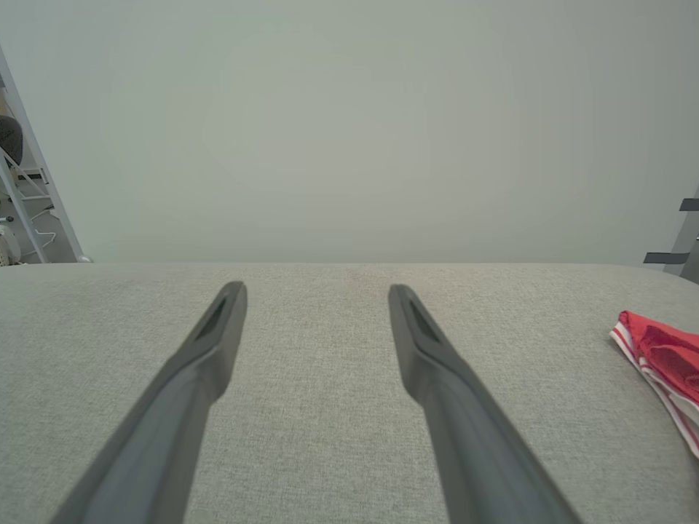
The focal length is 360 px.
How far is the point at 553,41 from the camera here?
468 mm

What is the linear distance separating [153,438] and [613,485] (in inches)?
9.74

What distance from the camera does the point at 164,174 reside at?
0.61 m

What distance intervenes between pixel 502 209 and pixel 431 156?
0.14 metres

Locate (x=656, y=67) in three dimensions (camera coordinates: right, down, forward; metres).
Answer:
(0.378, -0.241, 0.470)

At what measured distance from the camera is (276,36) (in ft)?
1.61

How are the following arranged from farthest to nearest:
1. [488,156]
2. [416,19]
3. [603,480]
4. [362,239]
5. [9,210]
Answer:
[9,210] → [362,239] → [488,156] → [416,19] → [603,480]

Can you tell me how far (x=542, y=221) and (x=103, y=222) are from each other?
0.81 m

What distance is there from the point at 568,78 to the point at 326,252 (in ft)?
1.38

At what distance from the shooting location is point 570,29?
1.513ft

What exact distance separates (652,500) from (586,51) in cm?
49.1

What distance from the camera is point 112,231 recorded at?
2.253 feet

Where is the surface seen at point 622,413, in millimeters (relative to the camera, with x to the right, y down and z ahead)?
(175, 97, 248)

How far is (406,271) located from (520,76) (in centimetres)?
30.6

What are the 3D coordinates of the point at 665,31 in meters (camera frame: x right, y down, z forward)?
(0.378, -0.276, 0.452)

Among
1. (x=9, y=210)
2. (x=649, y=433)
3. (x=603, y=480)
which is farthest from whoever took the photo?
(x=9, y=210)

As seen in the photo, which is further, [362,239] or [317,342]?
[362,239]

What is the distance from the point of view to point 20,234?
1.30 m

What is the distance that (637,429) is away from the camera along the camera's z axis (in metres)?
0.24

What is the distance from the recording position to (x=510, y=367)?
0.922 ft

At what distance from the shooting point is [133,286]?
1.268 feet

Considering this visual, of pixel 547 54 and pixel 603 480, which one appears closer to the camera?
pixel 603 480
